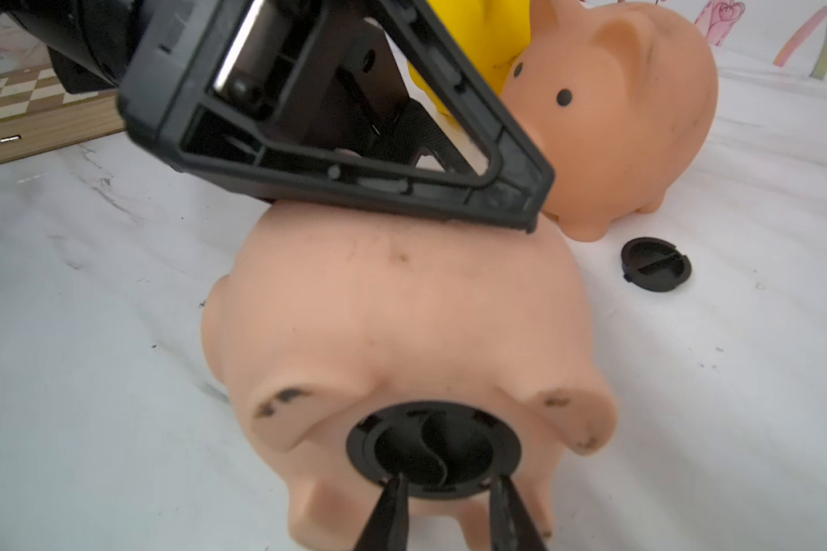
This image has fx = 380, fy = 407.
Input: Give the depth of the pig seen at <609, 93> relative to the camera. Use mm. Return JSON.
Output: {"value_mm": 162}
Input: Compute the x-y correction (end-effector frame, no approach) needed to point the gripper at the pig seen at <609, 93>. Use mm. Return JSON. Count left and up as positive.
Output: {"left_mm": -68, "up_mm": 82}
